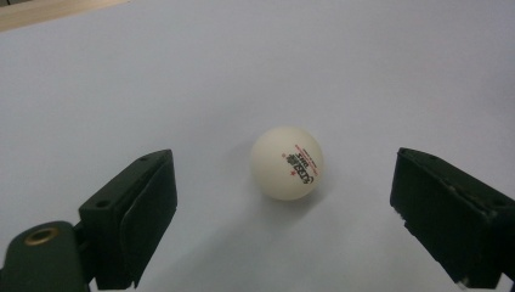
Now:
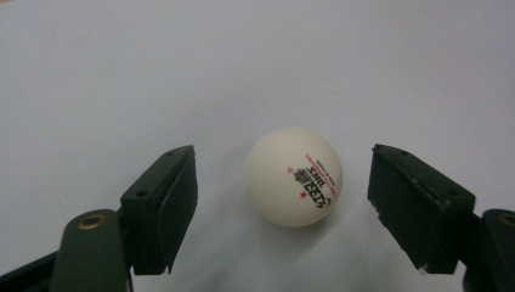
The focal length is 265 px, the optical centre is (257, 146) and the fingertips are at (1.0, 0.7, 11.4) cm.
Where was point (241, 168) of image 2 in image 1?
[243, 163]
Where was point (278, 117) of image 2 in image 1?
[276, 120]
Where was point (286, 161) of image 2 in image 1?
[281, 149]
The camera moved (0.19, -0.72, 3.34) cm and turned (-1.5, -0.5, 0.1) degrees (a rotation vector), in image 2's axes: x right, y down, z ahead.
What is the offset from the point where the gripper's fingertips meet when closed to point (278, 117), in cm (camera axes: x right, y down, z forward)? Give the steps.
Match in image 1: (276, 120)
Lens distortion: small
Corrected for the turn = (276, 120) rotated by (1.5, 0.5, -0.1) degrees = (278, 113)
Parallax in y = 113 - 117 = -4 px, too small to triangulate
Depth by eye ~ 15.4 cm
Right of the camera = (x - centre x) * depth / focal length = (278 - 257) * 15.4 / 265 = 1.2 cm
Down from the camera = (y - centre y) * depth / focal length = (117 - 146) * 15.4 / 265 = -1.7 cm
From the fingertips = (right, down, depth) - fingertips = (1.2, -1.7, 15.4) - (1.0, 0.7, 11.4) = (0.2, -2.4, 4.0) cm
Between the fingers? no
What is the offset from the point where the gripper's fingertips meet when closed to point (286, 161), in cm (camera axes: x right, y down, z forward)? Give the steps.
Match in image 1: (281, 149)
Lens distortion: small
Corrected for the turn = (281, 149) rotated by (1.5, 0.5, -0.1) degrees = (283, 142)
Parallax in y = 142 - 161 = -19 px
Pixels from centre = 142 - 146 = -4 px
Depth = (focal length * move down - pixels from centre * move ahead) / parallax = (265 * (-0.72) - (-4) * 3.34) / (-19) = (-190.8 - (-13.36)) / (-19) = -177.44 / (-19) = 9.3 cm
Right of the camera = (x - centre x) * depth / focal length = (286 - 257) * 9.3 / 265 = 1.0 cm
Down from the camera = (y - centre y) * depth / focal length = (161 - 146) * 9.3 / 265 = 0.5 cm
From the fingertips = (right, down, depth) - fingertips = (1.0, 0.5, 9.3) - (1.0, 0.7, 11.4) = (0.0, -0.2, -2.1) cm
Between the fingers? yes
